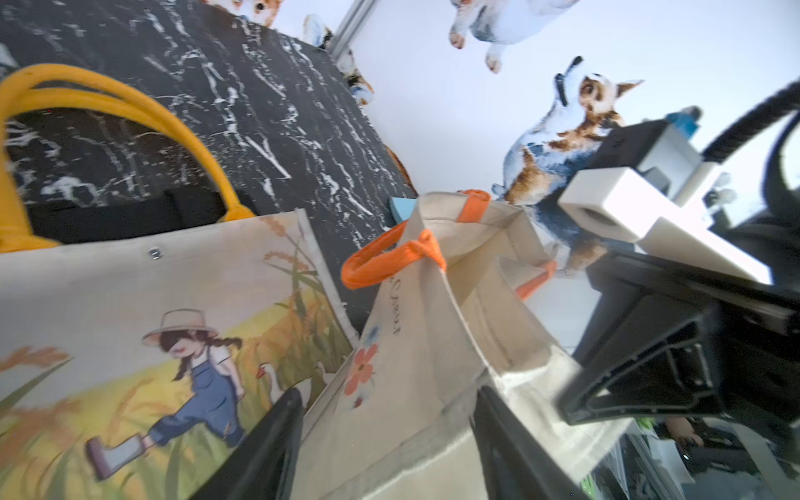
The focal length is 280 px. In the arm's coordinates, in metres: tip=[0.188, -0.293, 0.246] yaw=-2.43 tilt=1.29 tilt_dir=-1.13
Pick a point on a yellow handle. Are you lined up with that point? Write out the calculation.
Yellow handle: at (131, 105)
Spot straight below the gripper: (198, 457)
Error right in the picture ~ -0.178 m
Error up in the picture ~ 0.268 m
Picture right, in the arm's axes = (cos(yaw), sin(yaw)) = (cos(-2.43), sin(-2.43)) = (-0.757, -0.653)
Picture up, in the arm's axes = (-sin(yaw), cos(yaw)) = (0.653, -0.757)
Move = error right * picture right + error up * picture up = -0.178 * (-0.757, -0.653) + 0.268 * (0.653, -0.757) = (0.310, -0.087) m
Goal = tip + move = (0.188, -0.293) + (0.310, -0.087) = (0.498, -0.380) m
Distance to move = sqrt(0.310**2 + (-0.087)**2) = 0.322 m
Lined up (within 0.02 m)? 0.322 >= 0.02, so no
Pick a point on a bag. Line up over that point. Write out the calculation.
Bag: at (165, 332)
Spot straight below the gripper: (198, 457)
Error right in the picture ~ -0.057 m
Error up in the picture ~ 0.074 m
Picture right, in the arm's axes = (cos(yaw), sin(yaw)) = (cos(-2.43), sin(-2.43)) = (-0.757, -0.653)
Picture up, in the arm's axes = (-sin(yaw), cos(yaw)) = (0.653, -0.757)
Move = error right * picture right + error up * picture up = -0.057 * (-0.757, -0.653) + 0.074 * (0.653, -0.757) = (0.091, -0.019) m
Goal = tip + move = (0.188, -0.293) + (0.091, -0.019) = (0.279, -0.312) m
Distance to move = sqrt(0.091**2 + (-0.019)**2) = 0.093 m
Lined up to begin with (within 0.02 m)? 0.093 >= 0.02, so no
